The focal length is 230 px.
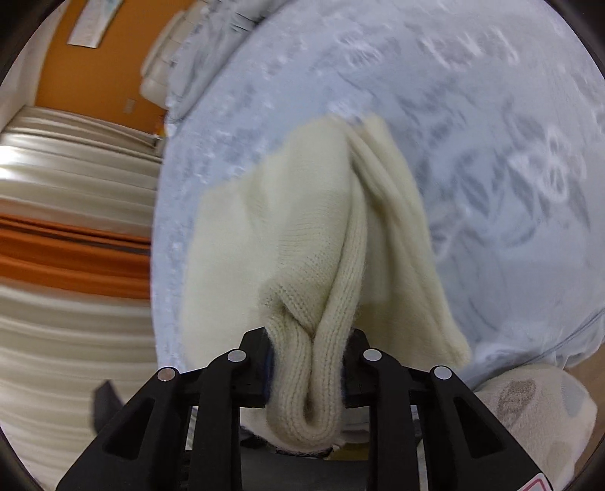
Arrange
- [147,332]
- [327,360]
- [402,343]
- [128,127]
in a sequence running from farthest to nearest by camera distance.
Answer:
[128,127]
[147,332]
[402,343]
[327,360]

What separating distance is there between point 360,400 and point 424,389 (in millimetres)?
23

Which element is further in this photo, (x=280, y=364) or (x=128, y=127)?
(x=128, y=127)

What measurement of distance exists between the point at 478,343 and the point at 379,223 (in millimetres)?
113

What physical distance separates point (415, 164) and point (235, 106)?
1.571ft

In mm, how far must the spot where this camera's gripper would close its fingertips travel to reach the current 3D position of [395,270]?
66

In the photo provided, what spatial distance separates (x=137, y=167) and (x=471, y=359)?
2191mm

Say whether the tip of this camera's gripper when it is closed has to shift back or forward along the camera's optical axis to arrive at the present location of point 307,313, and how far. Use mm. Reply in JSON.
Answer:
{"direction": "back", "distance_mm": 38}

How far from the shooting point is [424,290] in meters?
0.136

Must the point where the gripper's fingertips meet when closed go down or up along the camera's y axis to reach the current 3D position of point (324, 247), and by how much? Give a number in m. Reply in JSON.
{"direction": "up", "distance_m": 0.040}

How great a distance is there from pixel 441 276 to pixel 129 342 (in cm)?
150.7

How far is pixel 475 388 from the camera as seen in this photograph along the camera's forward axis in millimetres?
112

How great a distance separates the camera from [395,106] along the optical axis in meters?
0.189

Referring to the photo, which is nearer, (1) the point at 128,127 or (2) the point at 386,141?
(2) the point at 386,141

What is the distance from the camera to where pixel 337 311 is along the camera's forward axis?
0.302 ft

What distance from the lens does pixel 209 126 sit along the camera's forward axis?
1.866 ft

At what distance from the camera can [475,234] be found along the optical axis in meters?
0.135

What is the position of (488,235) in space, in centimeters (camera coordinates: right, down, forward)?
(13.1, -1.4, 12.8)

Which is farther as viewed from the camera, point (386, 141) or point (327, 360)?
point (386, 141)

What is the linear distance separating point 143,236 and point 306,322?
1.685 meters

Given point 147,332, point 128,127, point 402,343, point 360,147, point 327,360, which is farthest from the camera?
point 128,127

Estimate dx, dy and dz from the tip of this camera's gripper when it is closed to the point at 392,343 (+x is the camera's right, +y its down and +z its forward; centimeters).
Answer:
(5.7, 2.1, 0.9)

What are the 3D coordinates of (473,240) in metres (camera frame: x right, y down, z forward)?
(0.122, -0.011, 0.136)

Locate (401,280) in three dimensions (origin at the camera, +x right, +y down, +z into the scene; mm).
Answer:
(63, 16, 142)

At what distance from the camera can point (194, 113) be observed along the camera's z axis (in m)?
0.798

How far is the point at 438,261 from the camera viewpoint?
0.505 ft

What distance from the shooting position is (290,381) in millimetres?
74
